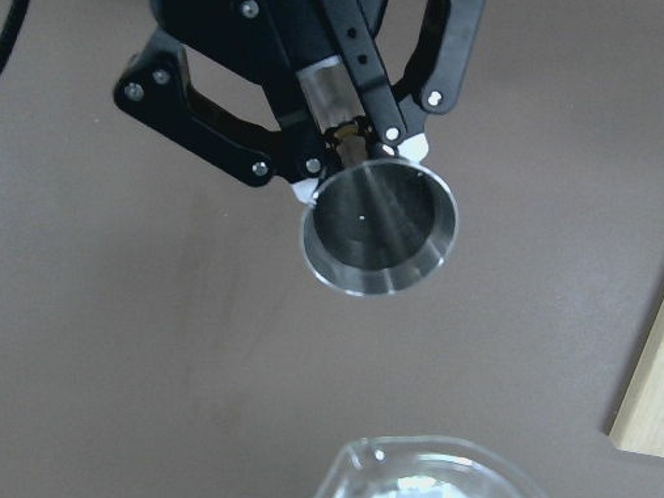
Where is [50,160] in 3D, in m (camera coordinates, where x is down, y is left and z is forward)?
(-0.056, 0.178, 0.396)

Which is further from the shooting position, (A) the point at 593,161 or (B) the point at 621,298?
(B) the point at 621,298

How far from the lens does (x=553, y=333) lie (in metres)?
0.440

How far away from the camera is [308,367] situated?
0.444 meters

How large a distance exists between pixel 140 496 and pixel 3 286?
18.8 centimetres

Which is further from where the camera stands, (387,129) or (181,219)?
(181,219)

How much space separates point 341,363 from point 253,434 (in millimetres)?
88

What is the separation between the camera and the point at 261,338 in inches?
17.18

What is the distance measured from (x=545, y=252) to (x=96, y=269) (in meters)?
0.310

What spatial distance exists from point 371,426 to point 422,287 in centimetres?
11.8

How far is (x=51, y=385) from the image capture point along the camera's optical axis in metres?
0.443

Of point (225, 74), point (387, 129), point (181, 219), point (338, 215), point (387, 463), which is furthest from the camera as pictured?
point (387, 463)

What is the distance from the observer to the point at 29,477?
0.465 m

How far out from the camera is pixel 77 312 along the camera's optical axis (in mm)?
427

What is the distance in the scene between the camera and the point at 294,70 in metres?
0.202

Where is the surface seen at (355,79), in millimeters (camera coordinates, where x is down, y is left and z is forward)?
(-57, -8, 203)

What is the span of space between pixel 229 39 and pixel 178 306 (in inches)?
10.44

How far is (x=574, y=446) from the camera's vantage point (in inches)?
18.51

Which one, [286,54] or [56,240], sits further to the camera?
[56,240]

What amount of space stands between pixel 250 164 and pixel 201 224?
0.203 metres

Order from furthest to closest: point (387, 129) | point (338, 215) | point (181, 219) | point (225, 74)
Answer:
point (181, 219), point (225, 74), point (387, 129), point (338, 215)

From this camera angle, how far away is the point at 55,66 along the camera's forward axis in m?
0.379

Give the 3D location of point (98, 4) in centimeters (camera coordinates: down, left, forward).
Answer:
(-14.5, 13.8, 36.9)
